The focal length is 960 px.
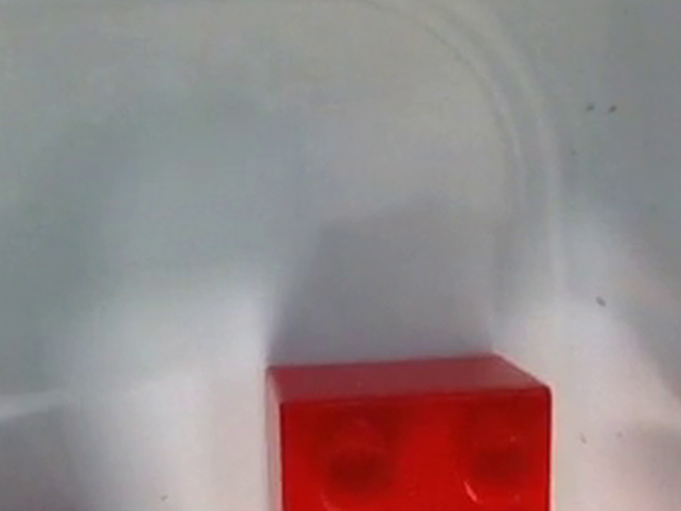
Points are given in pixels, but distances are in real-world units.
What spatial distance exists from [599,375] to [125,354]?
6.4cm

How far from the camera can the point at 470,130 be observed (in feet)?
0.406

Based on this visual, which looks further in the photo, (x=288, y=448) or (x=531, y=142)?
(x=531, y=142)

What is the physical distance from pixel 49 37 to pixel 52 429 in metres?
0.048

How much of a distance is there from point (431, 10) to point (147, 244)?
0.152 ft

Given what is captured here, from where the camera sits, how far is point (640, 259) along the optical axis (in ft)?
0.430

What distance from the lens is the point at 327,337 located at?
0.124 meters

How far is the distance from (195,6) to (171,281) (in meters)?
0.033

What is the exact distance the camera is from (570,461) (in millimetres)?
131

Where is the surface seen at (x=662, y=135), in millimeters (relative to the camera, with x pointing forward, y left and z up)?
(130, -44, 16)

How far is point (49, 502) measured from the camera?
4.75 inches

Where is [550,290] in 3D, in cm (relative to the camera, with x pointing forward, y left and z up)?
(12.9, -2.8, -0.5)

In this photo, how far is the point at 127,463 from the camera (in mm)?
122

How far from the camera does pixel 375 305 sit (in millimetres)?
124

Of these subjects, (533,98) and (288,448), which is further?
(533,98)

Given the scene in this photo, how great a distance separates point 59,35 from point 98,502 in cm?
5.9

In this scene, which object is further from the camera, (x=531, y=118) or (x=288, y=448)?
(x=531, y=118)

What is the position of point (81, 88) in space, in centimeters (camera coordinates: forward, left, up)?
(11.5, 3.1, 2.0)

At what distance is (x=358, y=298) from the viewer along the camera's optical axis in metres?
0.123

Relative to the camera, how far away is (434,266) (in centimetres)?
12.4

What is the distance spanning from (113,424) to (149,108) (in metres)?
0.040
